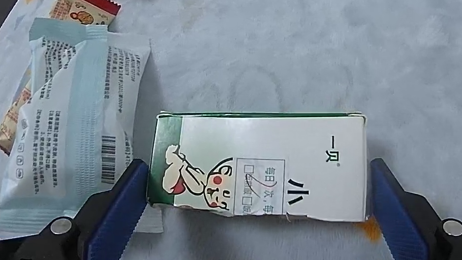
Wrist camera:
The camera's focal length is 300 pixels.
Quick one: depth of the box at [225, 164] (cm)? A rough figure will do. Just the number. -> 10
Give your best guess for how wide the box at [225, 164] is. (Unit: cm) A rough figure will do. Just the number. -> 4
